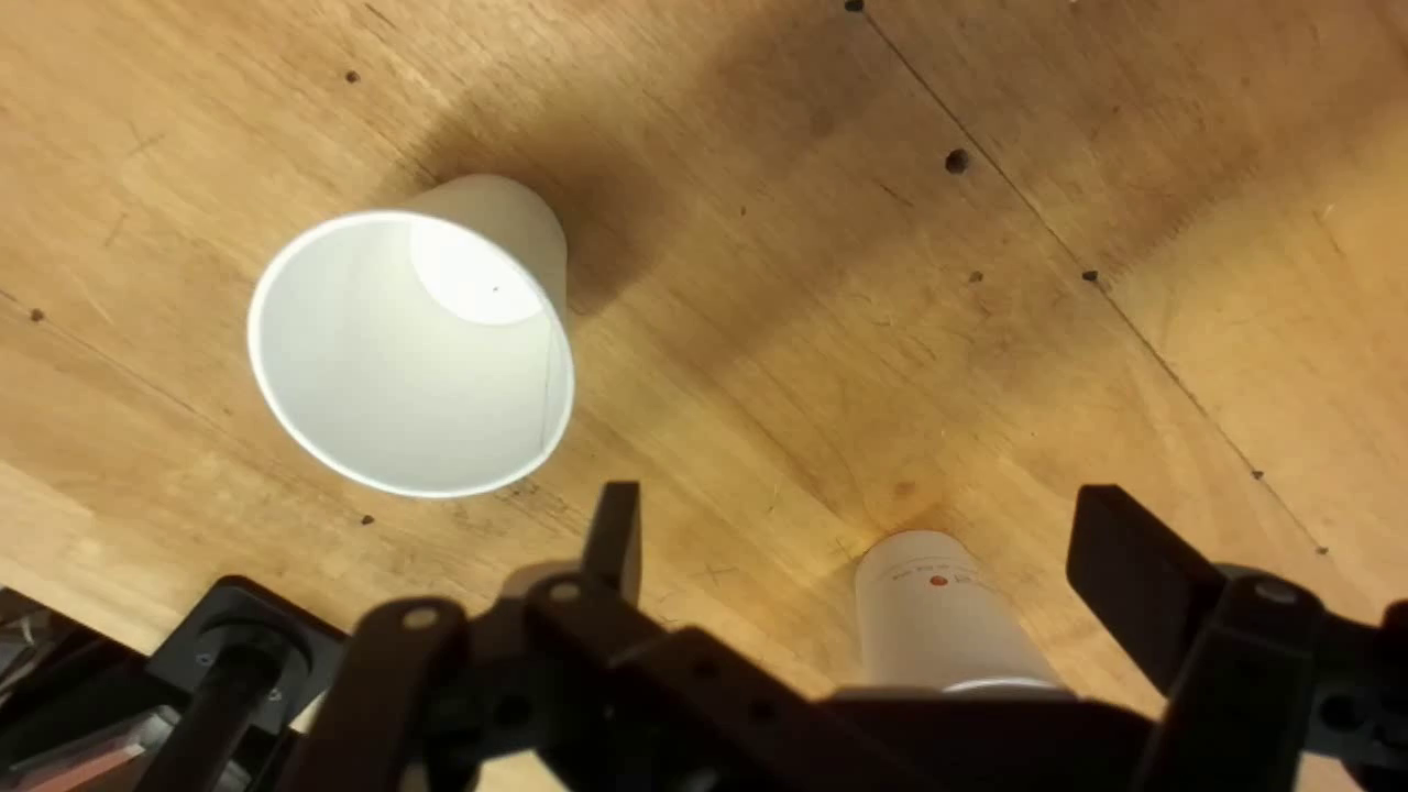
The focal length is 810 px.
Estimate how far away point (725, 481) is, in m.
0.38
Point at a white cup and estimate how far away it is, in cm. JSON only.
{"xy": [408, 337], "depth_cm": 29.7}
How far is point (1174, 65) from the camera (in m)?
0.29
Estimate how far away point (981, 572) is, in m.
0.40
